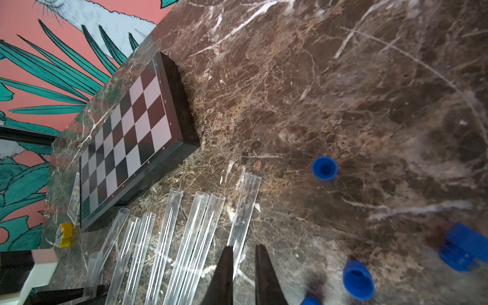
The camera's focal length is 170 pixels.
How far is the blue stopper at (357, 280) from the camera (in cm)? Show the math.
Physical size ~ 1.6 cm
Edge pixels: (344, 286), (370, 275)
Apparent size = sqrt((370 - 344)**2 + (286 - 275)**2) = 28 px
Depth = focal length * physical size / apparent size = 170 * 1.6 / 28 = 9.7 cm
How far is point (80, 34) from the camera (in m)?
0.341
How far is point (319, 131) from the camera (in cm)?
14.0
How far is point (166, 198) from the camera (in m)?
0.231
